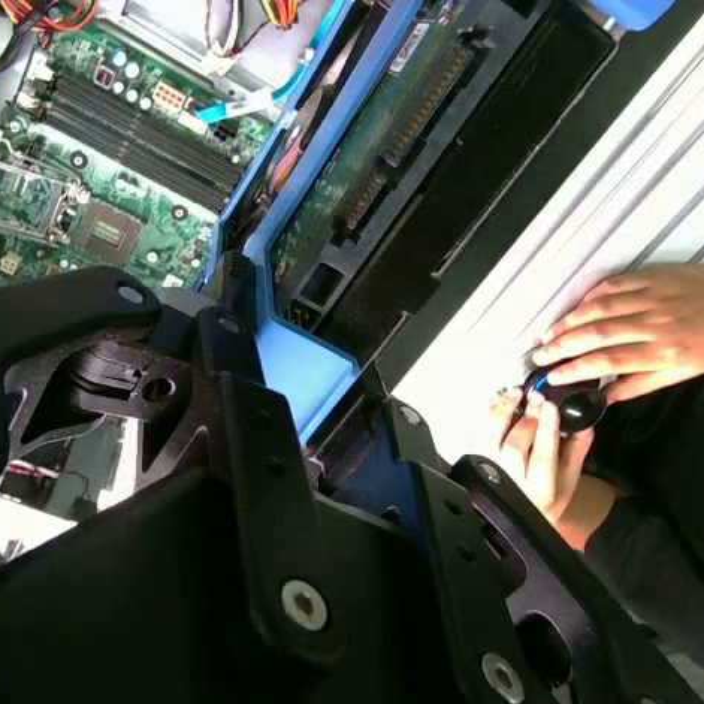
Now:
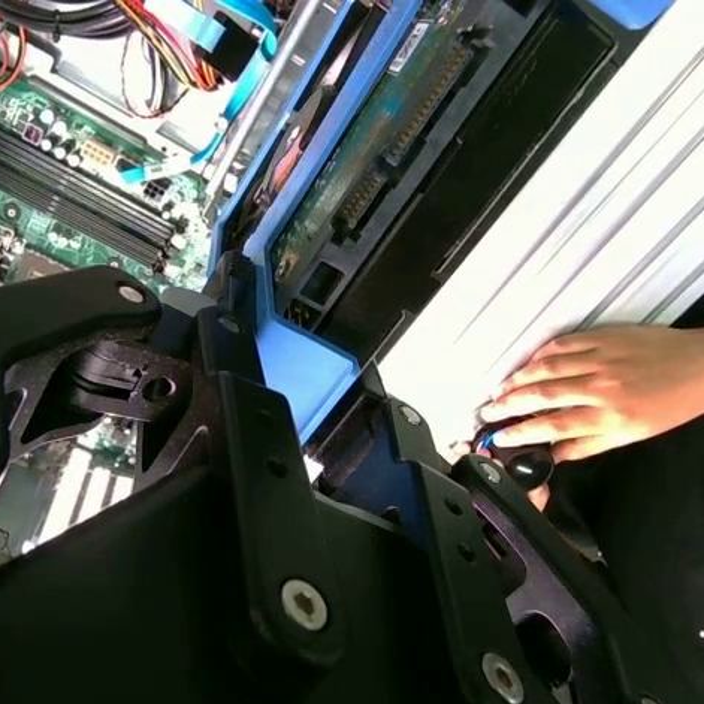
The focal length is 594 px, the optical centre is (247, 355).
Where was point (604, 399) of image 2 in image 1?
[659, 335]
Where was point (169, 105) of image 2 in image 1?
[240, 46]
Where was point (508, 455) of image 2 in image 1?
[563, 394]
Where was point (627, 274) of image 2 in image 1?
[678, 212]
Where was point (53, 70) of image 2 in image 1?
[123, 13]
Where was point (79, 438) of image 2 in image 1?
hidden
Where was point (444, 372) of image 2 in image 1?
[496, 318]
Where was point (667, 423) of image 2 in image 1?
out of view
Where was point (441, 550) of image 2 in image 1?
on the gripper
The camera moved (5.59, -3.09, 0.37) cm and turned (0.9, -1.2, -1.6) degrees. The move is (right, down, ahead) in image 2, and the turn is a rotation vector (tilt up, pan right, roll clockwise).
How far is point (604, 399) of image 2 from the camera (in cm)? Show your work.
Same point in image 1: (659, 335)
Lens distortion: small
Without the rotation = (659, 335) rotated by (-0.9, 1.2, 1.6) degrees = (678, 356)
Shift in x = 678 - 604 = 74 px
Pixels from centre = 678 - 247 = 431 px
Depth = (focal length * move right - pixels from centre * move ahead) / shift = (594 * 5.59 - 431 * 0.37) / 74 = (3320.46 - 159.47) / 74 = 3160.99 / 74 = 42.7 cm
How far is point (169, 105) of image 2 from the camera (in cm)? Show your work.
Same point in image 1: (240, 46)
Lens distortion: small
Without the rotation = (240, 46) rotated by (-0.9, 1.2, 1.6) degrees = (261, 58)
Shift in x = 261 - 169 = 92 px
Pixels from centre = 261 - 247 = 14 px
Depth = (focal length * move right - pixels from centre * move ahead) / shift = (594 * 5.59 - 14 * 0.37) / 92 = (3320.46 - 5.18) / 92 = 3315.28 / 92 = 36.0 cm
